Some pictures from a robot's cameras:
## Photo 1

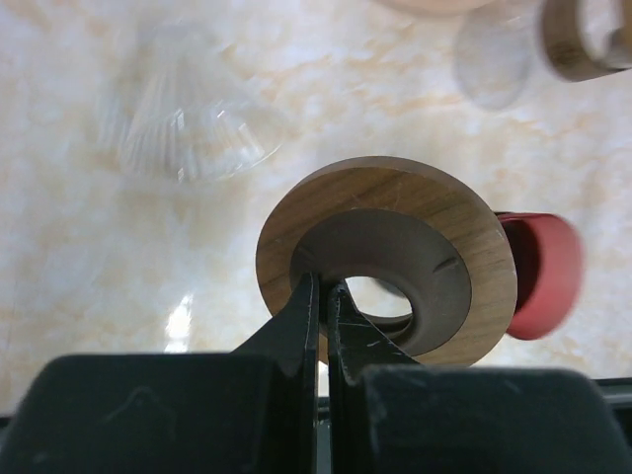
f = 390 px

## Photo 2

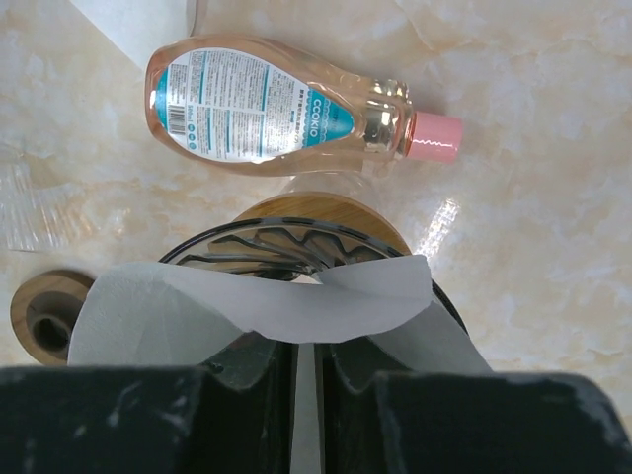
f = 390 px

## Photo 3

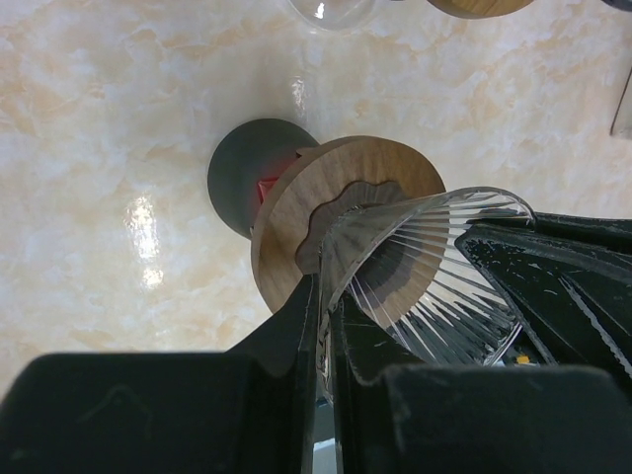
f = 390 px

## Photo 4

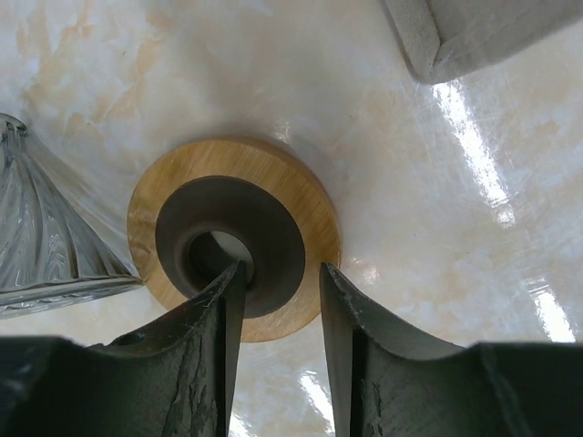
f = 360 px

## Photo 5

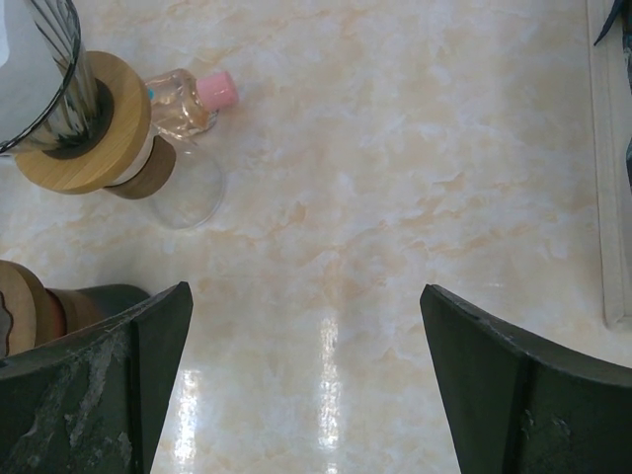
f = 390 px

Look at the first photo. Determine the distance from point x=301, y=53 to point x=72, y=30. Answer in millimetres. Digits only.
145
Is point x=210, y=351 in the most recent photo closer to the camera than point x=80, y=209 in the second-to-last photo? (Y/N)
N
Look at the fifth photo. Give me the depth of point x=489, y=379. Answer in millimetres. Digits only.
94
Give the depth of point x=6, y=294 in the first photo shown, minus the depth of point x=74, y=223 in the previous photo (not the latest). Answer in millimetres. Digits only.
86
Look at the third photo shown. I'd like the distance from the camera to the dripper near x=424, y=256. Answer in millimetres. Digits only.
183
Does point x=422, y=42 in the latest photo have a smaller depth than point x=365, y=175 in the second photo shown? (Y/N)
N
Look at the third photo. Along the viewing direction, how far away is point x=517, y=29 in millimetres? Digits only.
341
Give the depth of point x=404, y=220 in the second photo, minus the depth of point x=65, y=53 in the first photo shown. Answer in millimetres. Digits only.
70
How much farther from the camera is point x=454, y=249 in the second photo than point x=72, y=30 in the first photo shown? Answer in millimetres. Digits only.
73
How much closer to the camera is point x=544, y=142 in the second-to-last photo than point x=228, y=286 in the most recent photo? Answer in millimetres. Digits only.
229
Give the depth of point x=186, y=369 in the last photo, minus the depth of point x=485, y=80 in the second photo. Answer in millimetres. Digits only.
85
